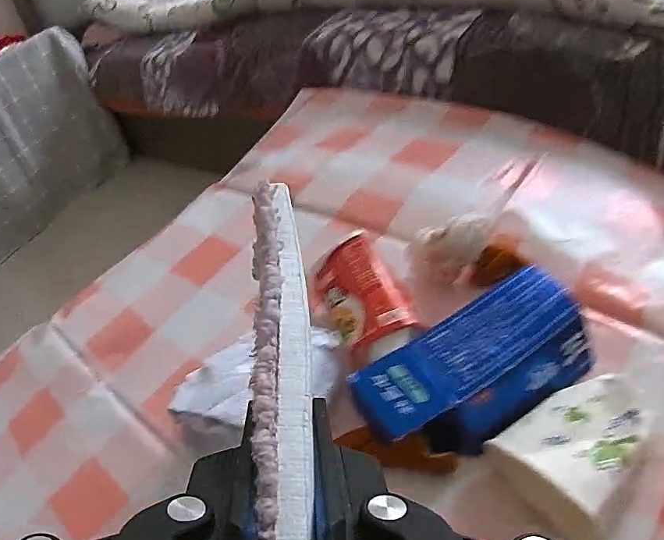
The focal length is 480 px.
Out of the spot at <328, 151> and the spot at <186, 8>, closest to the camera is the spot at <328, 151>.
Relative to the camera, the spot at <403, 165> sits at a depth of 483 mm.
From the lens, the spot at <153, 316> is about 413 mm away.
Behind the spot at <218, 491>, at a greater camera distance, sits the spot at <502, 370>, by 176 mm.
